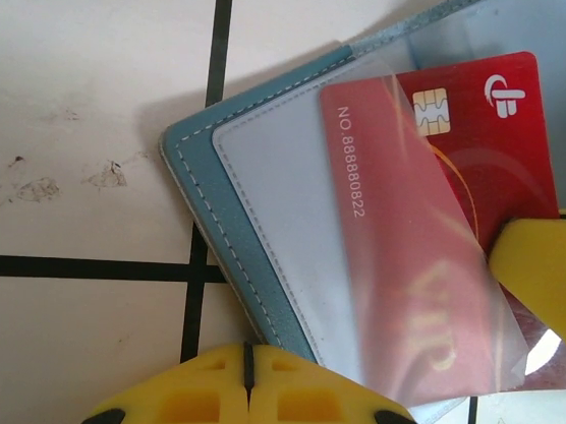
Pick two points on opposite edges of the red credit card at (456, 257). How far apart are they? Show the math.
True size ≈ 8.7 cm
Endpoints: (425, 70), (479, 393)
Size in pixels = sqrt((479 - 425)^2 + (393 - 70)^2) = 327 px
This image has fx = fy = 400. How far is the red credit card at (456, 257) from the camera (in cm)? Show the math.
Depth = focal length * true size / size in pixels = 400 * 8.7 / 327 = 10.6 cm
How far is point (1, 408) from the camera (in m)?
0.075
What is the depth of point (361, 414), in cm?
6.2
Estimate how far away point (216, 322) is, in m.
0.093
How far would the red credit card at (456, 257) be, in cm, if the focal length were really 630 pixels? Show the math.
Depth = focal length * true size / size in pixels = 630 * 8.7 / 327 = 16.8 cm
